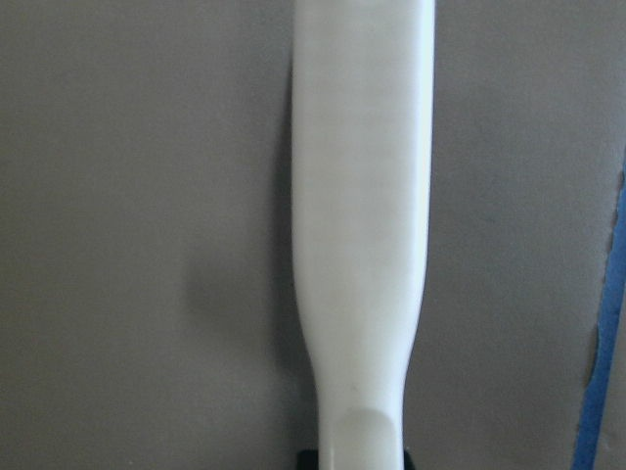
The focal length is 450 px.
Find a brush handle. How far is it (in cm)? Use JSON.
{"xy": [362, 51], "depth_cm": 15.5}
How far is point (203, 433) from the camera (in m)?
0.208
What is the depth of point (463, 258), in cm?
21.1
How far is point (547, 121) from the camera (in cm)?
21.2
